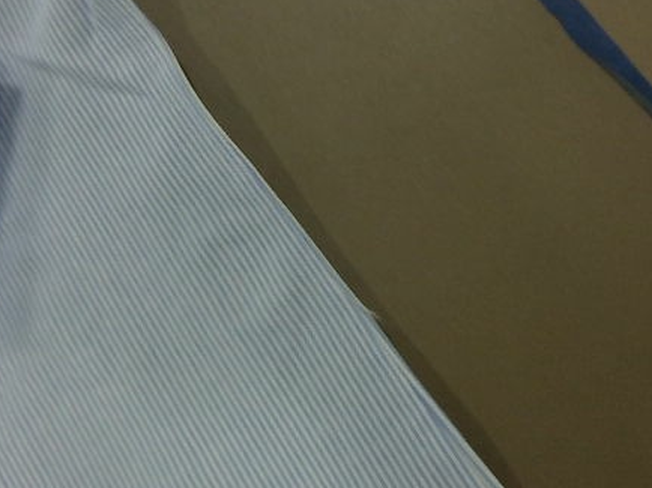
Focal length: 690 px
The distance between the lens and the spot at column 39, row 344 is 0.27 meters.
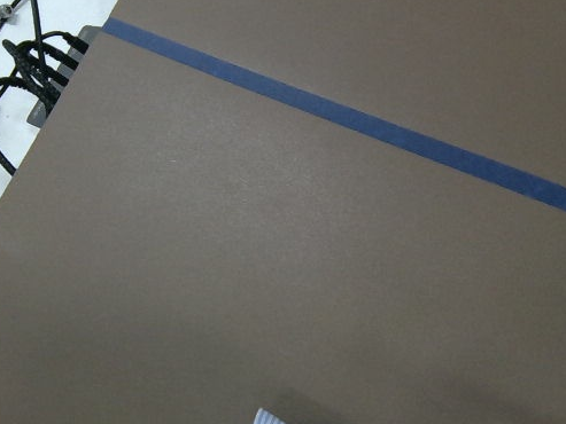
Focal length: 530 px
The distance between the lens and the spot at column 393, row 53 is 0.26 meters.
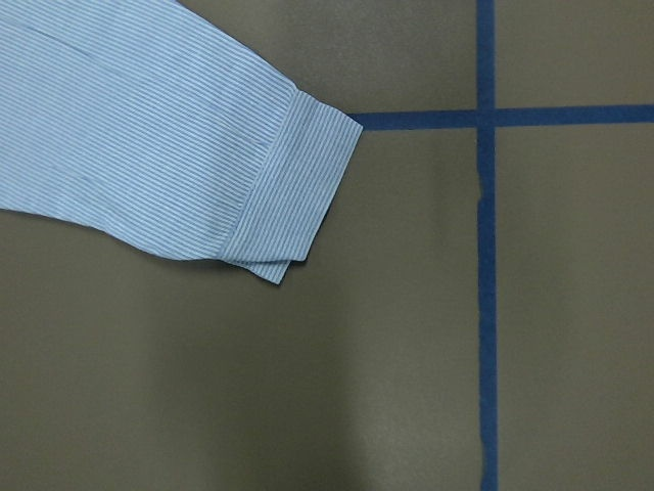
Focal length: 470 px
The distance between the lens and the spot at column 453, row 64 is 0.27 meters.
